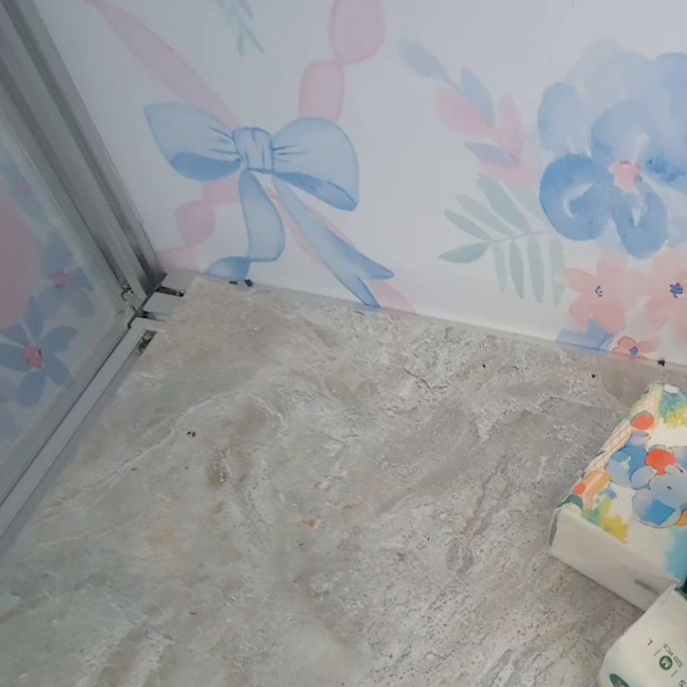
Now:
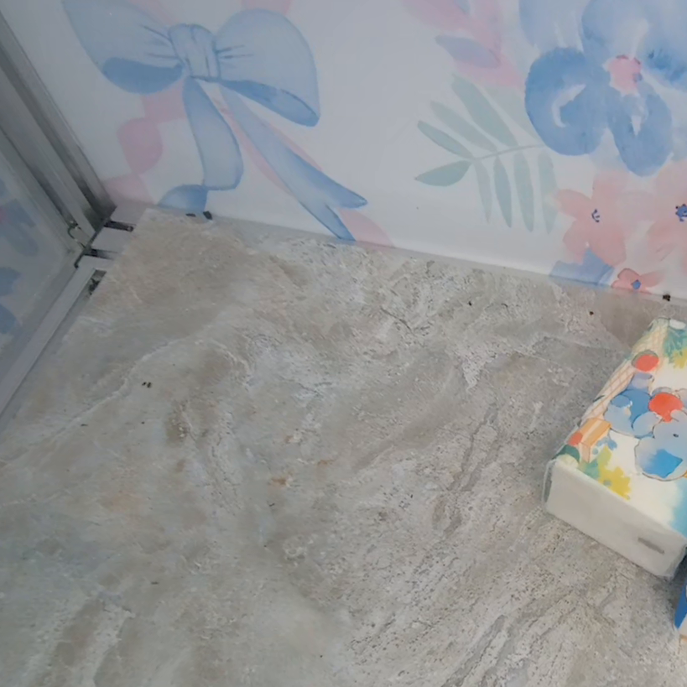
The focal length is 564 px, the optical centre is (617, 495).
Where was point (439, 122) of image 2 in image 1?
[463, 210]
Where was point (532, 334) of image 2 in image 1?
[539, 394]
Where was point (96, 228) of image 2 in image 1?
[147, 293]
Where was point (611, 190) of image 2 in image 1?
[613, 270]
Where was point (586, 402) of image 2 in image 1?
[589, 456]
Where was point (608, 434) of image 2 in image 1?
[609, 485]
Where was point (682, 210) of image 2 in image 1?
[676, 288]
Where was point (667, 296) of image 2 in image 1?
[662, 361]
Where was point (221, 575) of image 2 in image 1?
[253, 608]
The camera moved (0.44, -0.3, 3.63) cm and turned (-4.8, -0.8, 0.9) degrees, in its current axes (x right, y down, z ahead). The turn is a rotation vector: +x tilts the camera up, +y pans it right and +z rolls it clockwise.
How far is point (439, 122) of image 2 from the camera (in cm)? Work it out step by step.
In image 1: (463, 210)
Lens distortion: small, but non-square pixels can throw off triangulation
Estimated depth: about 38.6 cm
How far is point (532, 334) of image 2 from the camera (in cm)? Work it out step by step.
In image 1: (539, 394)
Lens distortion: small, but non-square pixels can throw off triangulation
Estimated depth: about 42.3 cm
